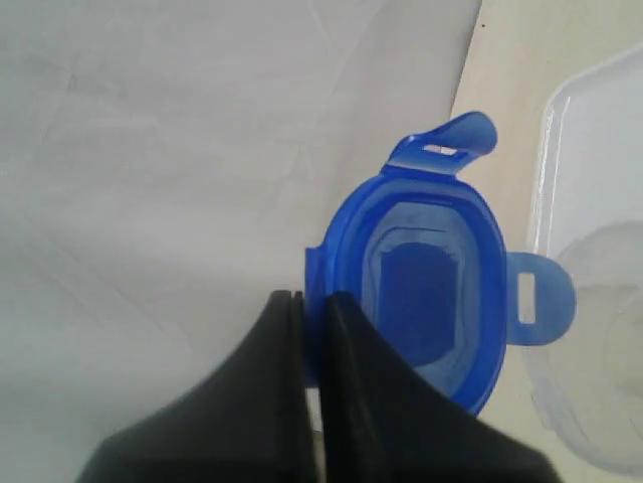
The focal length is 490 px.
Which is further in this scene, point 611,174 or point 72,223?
point 72,223

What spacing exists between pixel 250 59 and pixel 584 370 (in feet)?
1.465

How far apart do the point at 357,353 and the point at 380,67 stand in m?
0.579

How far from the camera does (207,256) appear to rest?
55.7cm

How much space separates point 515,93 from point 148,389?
0.510 m

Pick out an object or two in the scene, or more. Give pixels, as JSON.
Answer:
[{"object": "blue lid", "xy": [427, 288]}]

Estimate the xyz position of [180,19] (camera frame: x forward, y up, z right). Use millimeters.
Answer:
(540, 216, -150)

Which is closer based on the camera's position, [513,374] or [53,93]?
[513,374]

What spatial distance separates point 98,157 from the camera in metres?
0.518

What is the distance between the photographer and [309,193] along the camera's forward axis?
0.594 m

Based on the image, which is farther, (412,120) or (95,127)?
(412,120)

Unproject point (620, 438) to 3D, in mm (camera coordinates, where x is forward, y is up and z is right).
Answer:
(321, -141, 194)

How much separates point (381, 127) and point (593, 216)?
29.2 centimetres

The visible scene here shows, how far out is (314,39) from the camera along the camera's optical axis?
0.592 m

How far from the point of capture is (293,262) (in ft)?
1.937

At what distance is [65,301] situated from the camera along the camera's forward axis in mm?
511

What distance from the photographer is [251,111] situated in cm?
56.8

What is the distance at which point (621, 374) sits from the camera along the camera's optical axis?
33.3 centimetres
